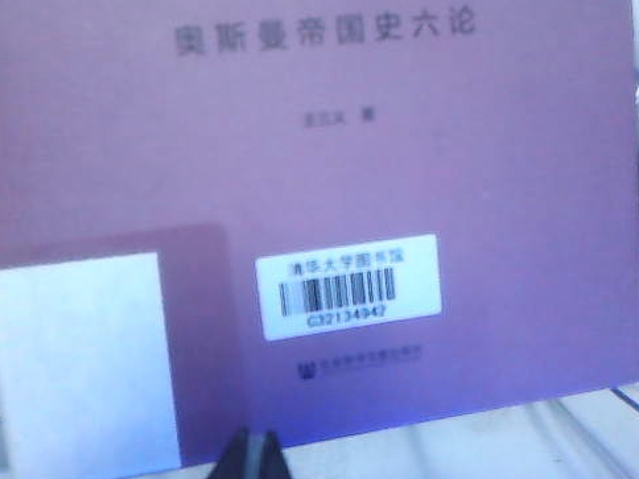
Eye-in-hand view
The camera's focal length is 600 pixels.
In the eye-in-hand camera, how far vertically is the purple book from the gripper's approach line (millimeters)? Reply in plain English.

Move 30 mm up.

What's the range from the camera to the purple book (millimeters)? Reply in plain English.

Close to 123 mm.

